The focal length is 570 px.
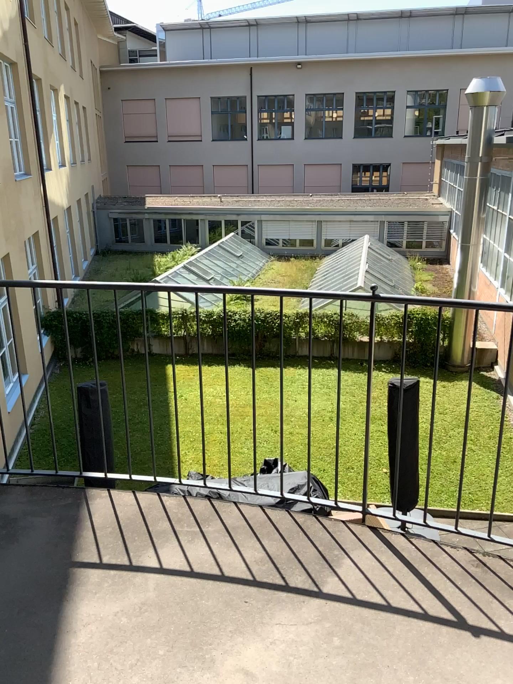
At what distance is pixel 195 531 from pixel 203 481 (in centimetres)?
36

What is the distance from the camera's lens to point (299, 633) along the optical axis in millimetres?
1922

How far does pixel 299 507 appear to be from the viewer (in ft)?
8.33

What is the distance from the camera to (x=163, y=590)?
6.95 feet

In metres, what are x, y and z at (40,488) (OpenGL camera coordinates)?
(-1.04, -0.75, -2.75)

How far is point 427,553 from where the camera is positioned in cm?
227

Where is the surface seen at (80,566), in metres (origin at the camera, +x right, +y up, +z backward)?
(-0.69, -0.91, -2.23)

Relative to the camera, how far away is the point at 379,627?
6.36ft

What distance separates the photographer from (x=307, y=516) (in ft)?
8.21

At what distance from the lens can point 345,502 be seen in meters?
2.56

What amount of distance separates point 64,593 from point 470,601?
1.47 m

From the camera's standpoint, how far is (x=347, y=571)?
2178 mm

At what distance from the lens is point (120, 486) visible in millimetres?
2738

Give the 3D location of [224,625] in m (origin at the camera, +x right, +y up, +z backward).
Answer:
(-0.11, -1.00, -1.96)
